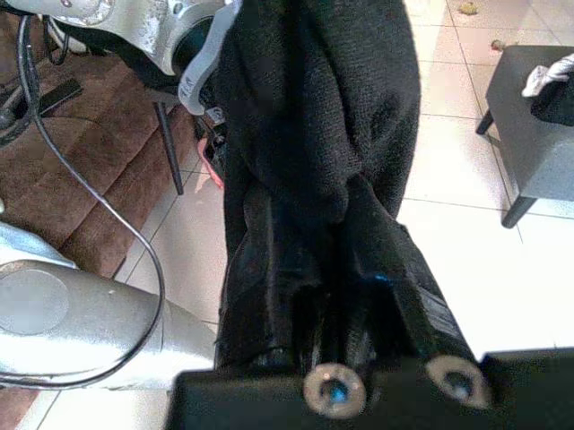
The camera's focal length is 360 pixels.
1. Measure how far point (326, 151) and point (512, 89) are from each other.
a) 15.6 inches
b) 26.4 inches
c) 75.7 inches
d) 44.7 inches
d
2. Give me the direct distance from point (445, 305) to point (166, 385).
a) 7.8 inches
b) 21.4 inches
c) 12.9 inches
c
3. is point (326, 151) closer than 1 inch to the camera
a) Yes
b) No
b
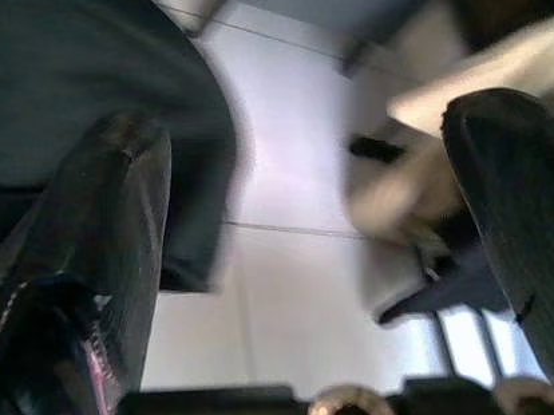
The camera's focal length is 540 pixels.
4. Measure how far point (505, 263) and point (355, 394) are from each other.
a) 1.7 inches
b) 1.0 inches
a
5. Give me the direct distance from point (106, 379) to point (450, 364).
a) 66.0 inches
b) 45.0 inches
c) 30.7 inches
b
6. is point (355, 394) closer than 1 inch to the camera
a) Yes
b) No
b
